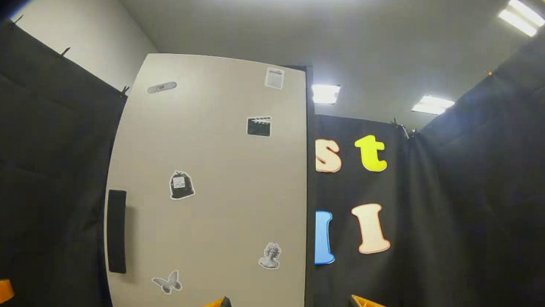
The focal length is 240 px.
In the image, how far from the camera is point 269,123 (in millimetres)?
417

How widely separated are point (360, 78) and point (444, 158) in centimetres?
207.3

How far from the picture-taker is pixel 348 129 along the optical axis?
141.9cm

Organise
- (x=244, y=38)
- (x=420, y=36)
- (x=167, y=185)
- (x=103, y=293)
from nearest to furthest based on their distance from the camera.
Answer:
(x=167, y=185), (x=103, y=293), (x=420, y=36), (x=244, y=38)

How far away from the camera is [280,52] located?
7.953 feet

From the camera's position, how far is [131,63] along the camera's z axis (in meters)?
1.835

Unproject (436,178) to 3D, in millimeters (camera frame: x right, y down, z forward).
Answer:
(755, 99, 901)

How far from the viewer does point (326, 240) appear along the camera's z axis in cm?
107.3

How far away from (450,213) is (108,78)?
2.431 meters

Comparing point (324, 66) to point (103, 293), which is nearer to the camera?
point (103, 293)

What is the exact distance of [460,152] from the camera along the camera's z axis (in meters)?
0.771

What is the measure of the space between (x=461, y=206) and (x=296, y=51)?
2297mm

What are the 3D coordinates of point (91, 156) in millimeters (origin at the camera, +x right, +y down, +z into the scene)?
(-1015, -40, 1043)

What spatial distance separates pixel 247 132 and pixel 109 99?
53.30 inches

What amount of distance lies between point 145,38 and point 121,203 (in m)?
2.566

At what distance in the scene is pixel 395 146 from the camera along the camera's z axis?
4.307 ft

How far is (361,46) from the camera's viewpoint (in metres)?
2.129

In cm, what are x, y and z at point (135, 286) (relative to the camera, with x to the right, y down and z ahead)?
(-22.9, 22.7, 27.5)

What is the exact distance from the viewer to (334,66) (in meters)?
2.508

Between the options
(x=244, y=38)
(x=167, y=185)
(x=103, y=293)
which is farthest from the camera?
(x=244, y=38)

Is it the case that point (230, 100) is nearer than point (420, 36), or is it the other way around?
point (230, 100)

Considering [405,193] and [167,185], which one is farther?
[405,193]

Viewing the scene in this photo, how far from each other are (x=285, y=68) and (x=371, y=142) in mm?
1067
